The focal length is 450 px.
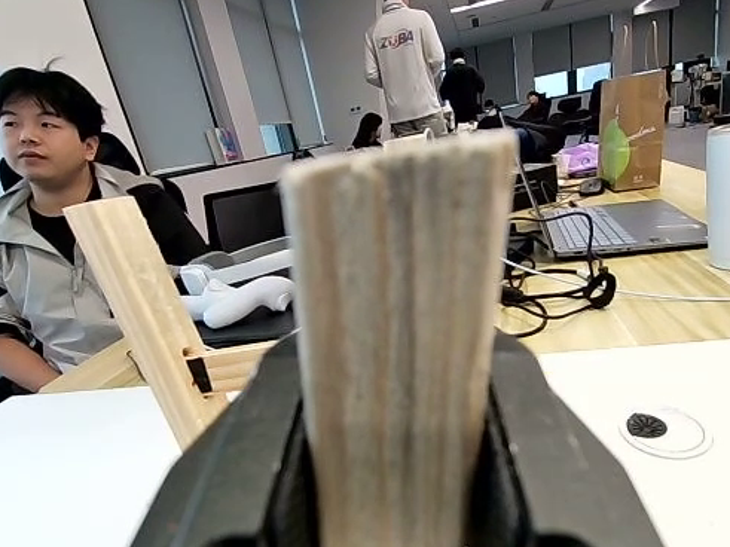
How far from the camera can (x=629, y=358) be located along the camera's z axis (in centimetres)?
39.5

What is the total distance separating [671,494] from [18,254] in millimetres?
1118

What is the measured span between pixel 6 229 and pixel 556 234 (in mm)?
1050

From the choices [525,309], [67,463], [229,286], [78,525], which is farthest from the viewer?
[229,286]

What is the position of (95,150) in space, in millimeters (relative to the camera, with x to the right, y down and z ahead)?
(-554, -251, 999)

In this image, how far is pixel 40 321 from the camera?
947 mm

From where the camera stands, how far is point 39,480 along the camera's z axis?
406 mm

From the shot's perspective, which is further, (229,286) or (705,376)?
(229,286)

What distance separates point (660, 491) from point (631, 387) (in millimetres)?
114

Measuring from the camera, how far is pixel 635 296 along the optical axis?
1.730ft

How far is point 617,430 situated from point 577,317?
217mm

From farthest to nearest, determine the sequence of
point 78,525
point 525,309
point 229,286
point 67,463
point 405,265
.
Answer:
point 229,286 > point 525,309 > point 67,463 > point 78,525 > point 405,265

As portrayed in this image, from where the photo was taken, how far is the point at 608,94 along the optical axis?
1.096m

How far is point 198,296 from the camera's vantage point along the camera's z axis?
677 mm

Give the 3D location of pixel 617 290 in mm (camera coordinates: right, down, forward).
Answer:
(317, 21, 545)

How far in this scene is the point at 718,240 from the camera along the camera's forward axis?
1.795 ft

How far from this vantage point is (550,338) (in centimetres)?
47.4

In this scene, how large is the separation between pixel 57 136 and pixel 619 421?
41.91 inches

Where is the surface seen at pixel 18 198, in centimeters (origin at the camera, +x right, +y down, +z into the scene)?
(-68.7, -14.7, 96.4)

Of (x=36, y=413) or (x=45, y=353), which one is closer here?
(x=36, y=413)

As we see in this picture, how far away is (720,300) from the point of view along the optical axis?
0.471m

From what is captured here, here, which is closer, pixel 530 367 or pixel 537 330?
pixel 530 367

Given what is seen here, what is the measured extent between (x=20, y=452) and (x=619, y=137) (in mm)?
1244
